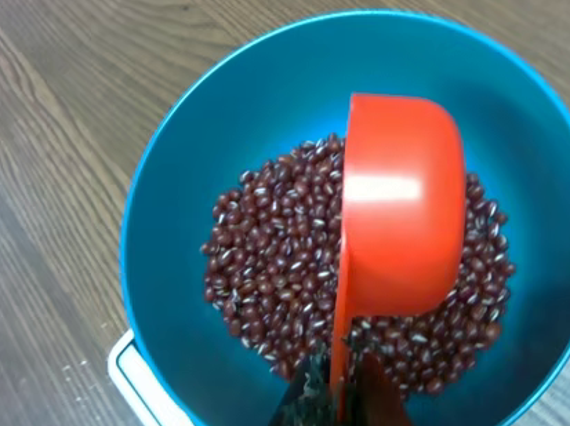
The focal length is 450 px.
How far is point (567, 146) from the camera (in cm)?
15.1
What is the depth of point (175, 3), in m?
0.342
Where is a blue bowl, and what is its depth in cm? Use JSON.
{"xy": [268, 101], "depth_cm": 20.5}
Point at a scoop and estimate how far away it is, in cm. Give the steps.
Pixel: (403, 207)
Edges: (341, 244), (459, 252)
Size in the image = √((459 − 341)² + (252 − 244)²) = 118 px
Actual size ≈ 2.8 cm
Distance = focal length × actual size / size in the image = 450 × 2.8 / 118 = 10.7 cm
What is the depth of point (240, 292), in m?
0.192
